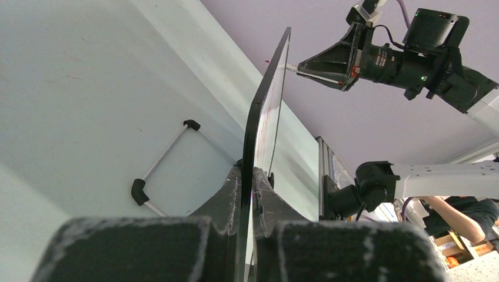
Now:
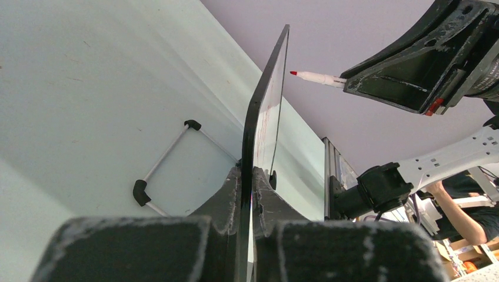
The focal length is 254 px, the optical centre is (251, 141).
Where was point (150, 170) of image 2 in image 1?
[149, 169]
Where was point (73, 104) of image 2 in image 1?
[73, 103]
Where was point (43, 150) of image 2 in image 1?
[43, 150]
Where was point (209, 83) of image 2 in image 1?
[207, 82]
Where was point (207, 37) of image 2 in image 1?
[205, 35]
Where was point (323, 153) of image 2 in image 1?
[317, 152]
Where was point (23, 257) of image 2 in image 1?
[25, 258]
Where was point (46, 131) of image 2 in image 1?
[46, 131]
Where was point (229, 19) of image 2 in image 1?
[227, 16]
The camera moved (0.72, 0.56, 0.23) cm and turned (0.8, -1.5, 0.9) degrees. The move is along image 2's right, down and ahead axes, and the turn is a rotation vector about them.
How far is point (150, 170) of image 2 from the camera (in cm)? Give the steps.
Same point in image 1: (149, 169)
Lens distortion: small
Without the rotation = (149, 169) rotated by (-0.8, 1.5, -0.9) degrees = (157, 174)
Parallax in x = 157 − 150 = 7 px, too small to triangulate
Depth ≈ 27.5 cm
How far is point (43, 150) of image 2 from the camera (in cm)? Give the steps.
Same point in image 1: (43, 150)
Lens distortion: small
Without the rotation = (43, 150) rotated by (-0.8, 1.5, -0.9) degrees = (54, 156)
Parallax in x = 54 − 43 = 11 px
Pixels from centre = 54 − 251 = -197 px
Depth = (focal length × move right − pixels from centre × move ahead) ÷ parallax = (254 × 0.72 − (-197) × 0.23) ÷ 11 = (182.88 − (-45.31)) ÷ 11 = 228.19 ÷ 11 = 20.7 cm
